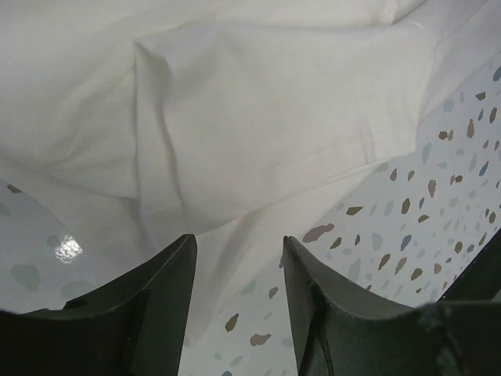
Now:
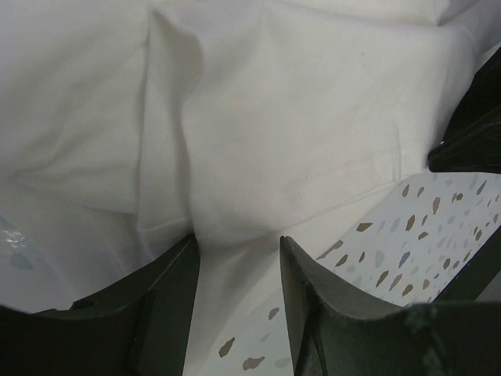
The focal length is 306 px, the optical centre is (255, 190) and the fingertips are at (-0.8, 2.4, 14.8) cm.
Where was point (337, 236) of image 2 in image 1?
[319, 216]
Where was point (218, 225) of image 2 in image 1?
[206, 205]
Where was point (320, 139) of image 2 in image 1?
[288, 131]
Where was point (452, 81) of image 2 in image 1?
[412, 72]
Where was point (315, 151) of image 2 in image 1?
[285, 142]
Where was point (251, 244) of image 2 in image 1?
[238, 222]
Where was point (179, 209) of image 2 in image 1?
[173, 192]
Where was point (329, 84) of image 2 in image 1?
[288, 85]
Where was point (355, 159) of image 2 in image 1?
[324, 146]
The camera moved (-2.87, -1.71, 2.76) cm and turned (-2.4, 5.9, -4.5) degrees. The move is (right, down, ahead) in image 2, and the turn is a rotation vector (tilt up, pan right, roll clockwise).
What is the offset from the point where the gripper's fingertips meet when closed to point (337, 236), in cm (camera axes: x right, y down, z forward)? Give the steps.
Match in image 1: (319, 216)
Lens distortion: small
With the camera's turn undone = (319, 216) rotated by (2.4, -5.9, 4.5) degrees = (285, 206)
Parallax in x = 285 - 337 = -52 px
Pixels from centre = 285 - 255 = 30 px
Depth = (focal length * move right - pixels from centre * move ahead) / parallax = (306 * (-2.87) - 30 * 2.76) / (-52) = (-878.22 - 82.8) / (-52) = -961.02 / (-52) = 18.5 cm
Right of the camera = (x - centre x) * depth / focal length = (337 - 255) * 18.5 / 306 = 5.0 cm
Down from the camera = (y - centre y) * depth / focal length = (236 - 190) * 18.5 / 306 = 2.8 cm
Offset = (right, down, depth) - fingertips = (5.0, 2.8, 18.5) - (-0.8, 2.4, 14.8) = (5.8, 0.4, 3.7) cm
Between the fingers? no
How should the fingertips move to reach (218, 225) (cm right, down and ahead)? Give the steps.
Match in image 1: (206, 205)
Lens distortion: small
With the camera's turn undone = (206, 205) rotated by (2.4, -5.9, 4.5) degrees = (173, 187)
Parallax in x = 173 - 218 = -45 px
Pixels from centre = 173 - 255 = -82 px
Depth = (focal length * move right - pixels from centre * move ahead) / parallax = (306 * (-2.87) - (-82) * 2.76) / (-45) = (-878.22 - (-226.32)) / (-45) = -651.9 / (-45) = 14.5 cm
Right of the camera = (x - centre x) * depth / focal length = (218 - 255) * 14.5 / 306 = -1.8 cm
Down from the camera = (y - centre y) * depth / focal length = (225 - 190) * 14.5 / 306 = 1.7 cm
Offset = (right, down, depth) - fingertips = (-1.8, 1.7, 14.5) - (-0.8, 2.4, 14.8) = (-1.0, -0.7, -0.3) cm
Between the fingers? yes
